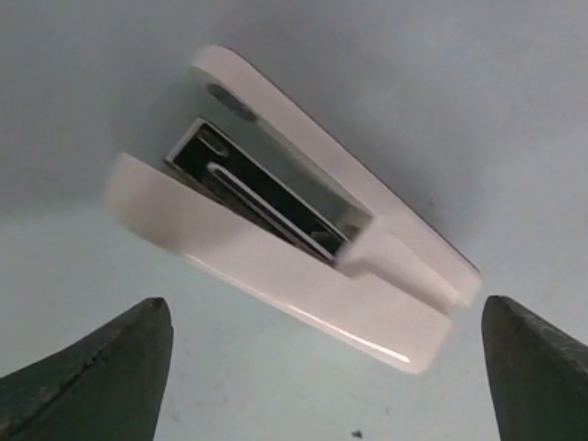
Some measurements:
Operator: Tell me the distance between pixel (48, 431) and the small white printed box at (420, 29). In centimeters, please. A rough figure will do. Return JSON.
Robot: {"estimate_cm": null}
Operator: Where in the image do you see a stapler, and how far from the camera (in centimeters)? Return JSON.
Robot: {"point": [296, 214], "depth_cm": 18}
